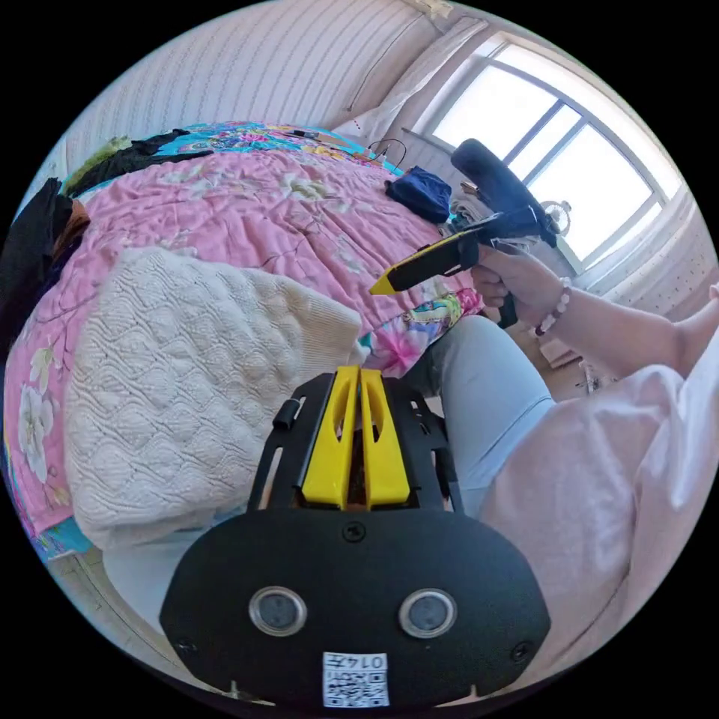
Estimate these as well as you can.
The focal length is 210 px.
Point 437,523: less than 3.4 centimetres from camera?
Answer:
no
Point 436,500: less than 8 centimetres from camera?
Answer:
yes
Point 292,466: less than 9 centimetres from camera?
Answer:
yes
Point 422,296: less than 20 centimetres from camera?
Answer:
no
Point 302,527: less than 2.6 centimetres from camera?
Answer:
no
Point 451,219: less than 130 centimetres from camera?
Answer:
yes
